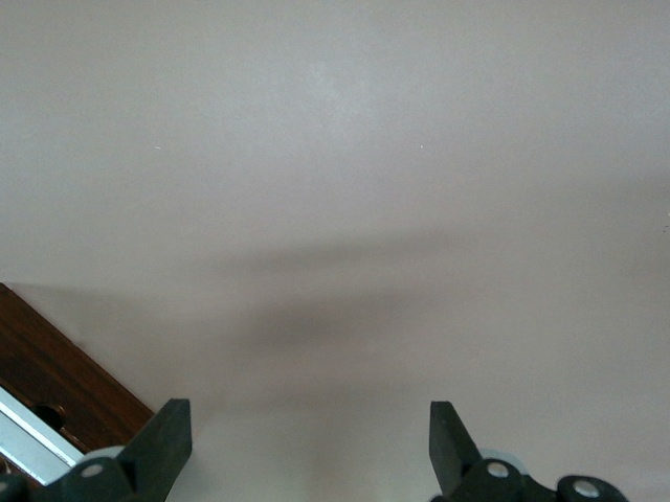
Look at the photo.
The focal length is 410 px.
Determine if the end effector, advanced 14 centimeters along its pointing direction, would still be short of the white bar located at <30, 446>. yep
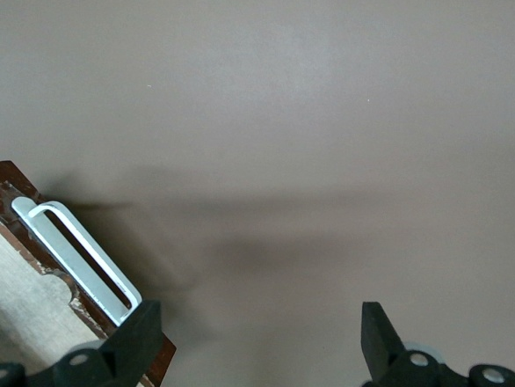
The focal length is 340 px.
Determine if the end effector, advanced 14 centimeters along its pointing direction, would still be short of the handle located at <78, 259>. yep
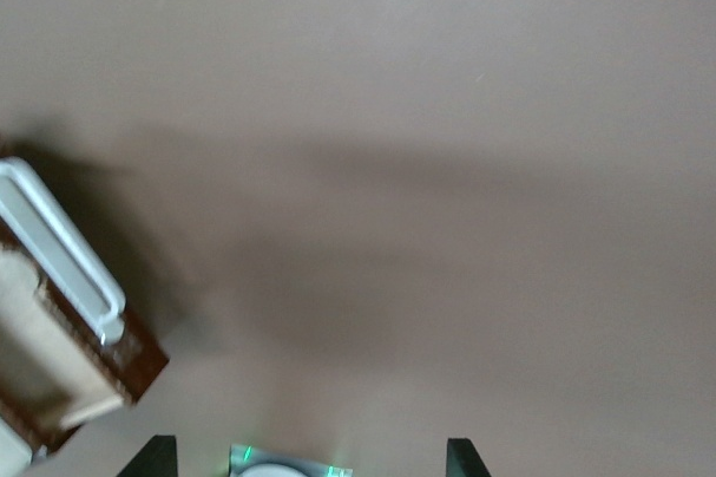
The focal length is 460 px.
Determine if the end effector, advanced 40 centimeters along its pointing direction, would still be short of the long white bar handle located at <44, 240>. nope
